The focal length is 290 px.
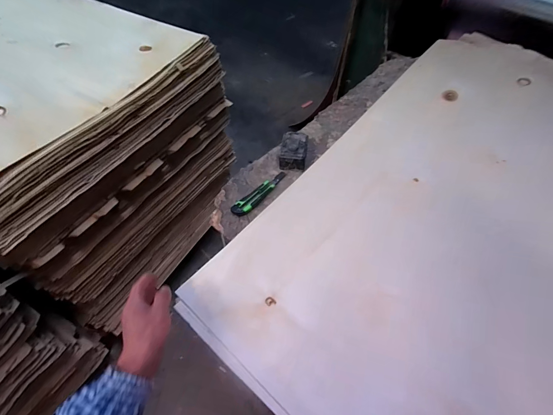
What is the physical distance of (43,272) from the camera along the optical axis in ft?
2.516

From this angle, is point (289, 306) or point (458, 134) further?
point (458, 134)

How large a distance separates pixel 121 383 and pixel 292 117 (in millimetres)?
1967

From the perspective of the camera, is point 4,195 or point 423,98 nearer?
point 4,195

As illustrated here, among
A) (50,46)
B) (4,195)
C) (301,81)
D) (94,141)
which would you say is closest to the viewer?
(4,195)

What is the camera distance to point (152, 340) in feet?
1.270

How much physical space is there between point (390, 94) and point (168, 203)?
0.863m

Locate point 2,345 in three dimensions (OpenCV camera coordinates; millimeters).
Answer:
(-674, 341, 707)

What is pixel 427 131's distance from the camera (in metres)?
0.815

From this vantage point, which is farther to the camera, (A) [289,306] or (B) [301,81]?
(B) [301,81]

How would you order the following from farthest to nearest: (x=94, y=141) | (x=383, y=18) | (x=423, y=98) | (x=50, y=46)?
(x=383, y=18) → (x=50, y=46) → (x=423, y=98) → (x=94, y=141)

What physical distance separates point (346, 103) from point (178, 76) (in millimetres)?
570

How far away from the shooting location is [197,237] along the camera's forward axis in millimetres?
1358

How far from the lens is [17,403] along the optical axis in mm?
805

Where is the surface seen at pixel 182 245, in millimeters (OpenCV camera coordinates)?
(-429, 174, 1318)

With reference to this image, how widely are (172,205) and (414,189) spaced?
865 millimetres

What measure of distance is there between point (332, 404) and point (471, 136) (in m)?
0.750

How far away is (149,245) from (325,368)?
0.890 meters

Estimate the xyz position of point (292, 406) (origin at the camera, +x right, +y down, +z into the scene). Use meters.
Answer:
(0.023, 0.298, 0.430)

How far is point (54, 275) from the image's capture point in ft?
2.623

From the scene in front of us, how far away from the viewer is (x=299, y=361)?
46.6 centimetres

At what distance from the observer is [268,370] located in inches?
18.17

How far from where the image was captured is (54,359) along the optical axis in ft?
2.760
